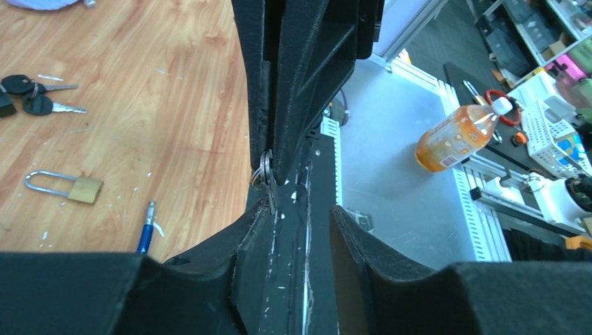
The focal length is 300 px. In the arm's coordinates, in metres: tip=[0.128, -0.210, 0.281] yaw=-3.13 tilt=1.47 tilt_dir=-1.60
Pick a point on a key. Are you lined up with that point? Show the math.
Key: pixel (40, 106)
Going straight down, the gripper lands at: (204, 300)
Error right in the picture ≈ -0.244 m
Error up in the picture ≈ 0.197 m
Picture right, in the arm's axes = (cos(yaw), sin(yaw)) = (cos(-3.13), sin(-3.13)) = (-1.000, -0.012)
Picture up, in the arm's axes = (-sin(yaw), cos(yaw)) = (0.012, -1.000)
Move = error right · picture right + error up · picture up = -0.244 · (-1.000, -0.012) + 0.197 · (0.012, -1.000) = (0.246, -0.194) m
Target = tip + move = (0.128, -0.210) + (0.246, -0.194) = (0.374, -0.404) m
Length of the move = √(0.246² + (-0.194)²) = 0.313 m
Lined up (within 0.02 m)? 0.313 ≥ 0.02, so no
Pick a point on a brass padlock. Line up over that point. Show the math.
Brass padlock: pixel (85, 191)
Going straight down, the gripper lands at: (204, 300)
Error right in the picture ≈ -0.159 m
Error up in the picture ≈ 0.099 m
Picture right, in the arm's axes = (cos(yaw), sin(yaw)) = (cos(-3.13), sin(-3.13)) = (-1.000, -0.012)
Picture up, in the arm's axes = (-sin(yaw), cos(yaw)) = (0.012, -1.000)
Move = error right · picture right + error up · picture up = -0.159 · (-1.000, -0.012) + 0.099 · (0.012, -1.000) = (0.160, -0.097) m
Target = tip + move = (0.128, -0.210) + (0.160, -0.097) = (0.288, -0.307) m
Length of the move = √(0.160² + (-0.097)²) = 0.187 m
Already lined up (within 0.02 m)? 0.187 ≥ 0.02, so no
